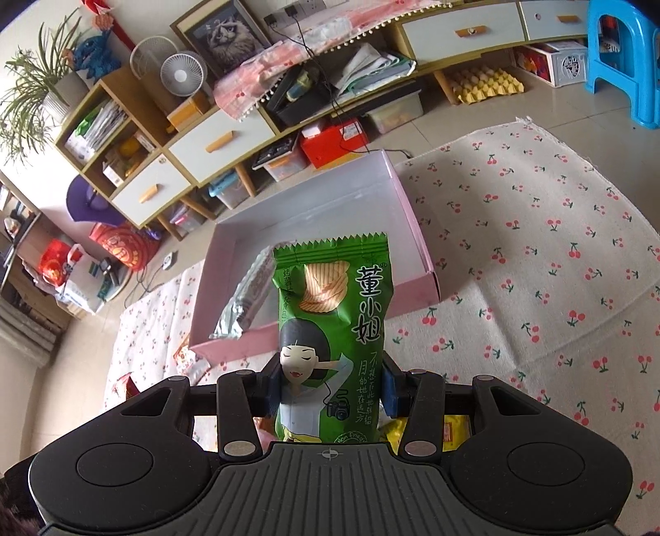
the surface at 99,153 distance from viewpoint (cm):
87.2
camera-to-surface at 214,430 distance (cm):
27.7
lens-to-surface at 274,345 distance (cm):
29.3
